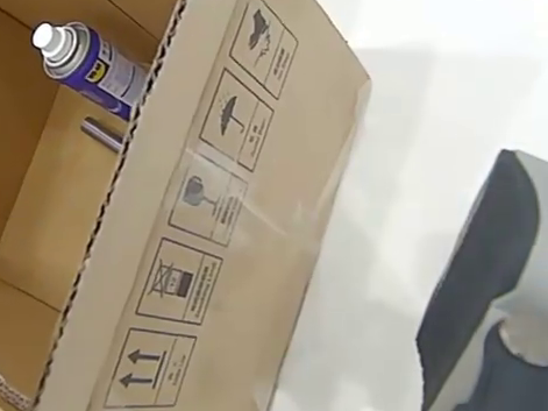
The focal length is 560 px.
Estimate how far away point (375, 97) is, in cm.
35.9
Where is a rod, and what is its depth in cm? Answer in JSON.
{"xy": [101, 129], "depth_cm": 46.7}
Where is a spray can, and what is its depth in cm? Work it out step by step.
Pixel: (86, 62)
Edge pixels: (73, 90), (103, 39)
Apparent size = √((103 - 73)² + (90 - 39)²) = 59 px
True size ≈ 4.2 cm
Depth = focal length · true size / apparent size = 560 · 4.2 / 59 = 39.9 cm
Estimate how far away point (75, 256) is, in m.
0.459
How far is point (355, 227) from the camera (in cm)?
34.1
